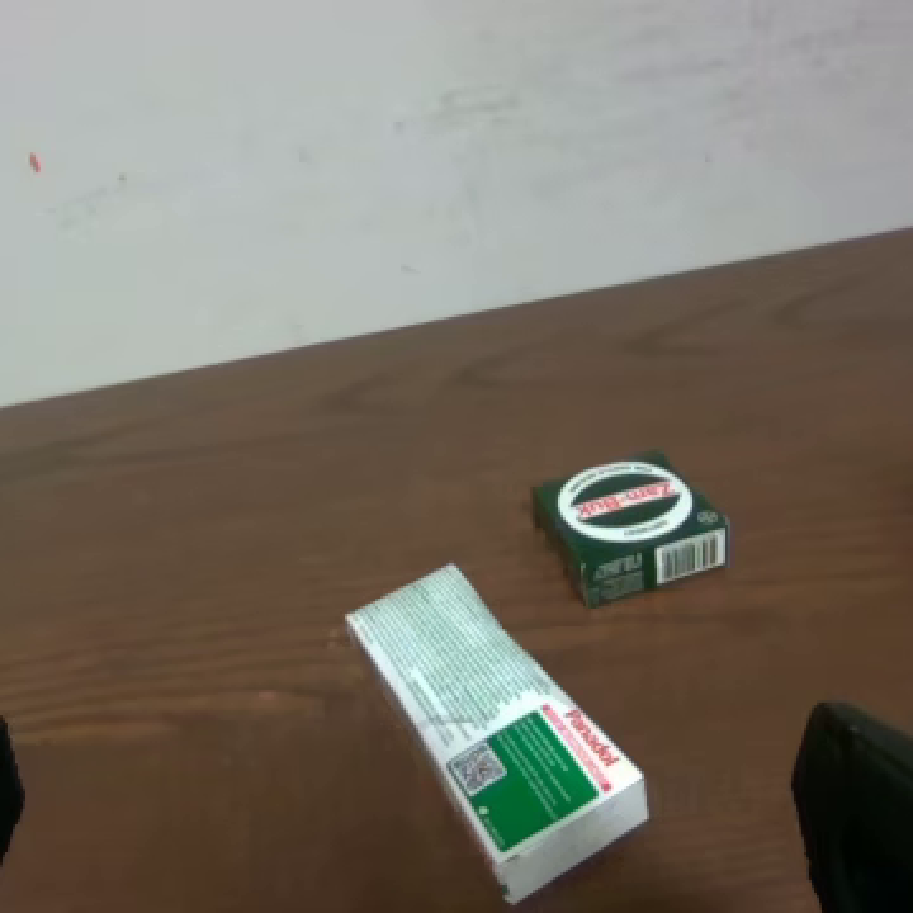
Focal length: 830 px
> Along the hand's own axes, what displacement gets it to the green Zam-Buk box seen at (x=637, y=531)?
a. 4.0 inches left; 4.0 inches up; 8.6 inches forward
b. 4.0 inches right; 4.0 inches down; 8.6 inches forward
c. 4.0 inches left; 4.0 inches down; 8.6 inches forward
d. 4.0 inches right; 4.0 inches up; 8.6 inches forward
b
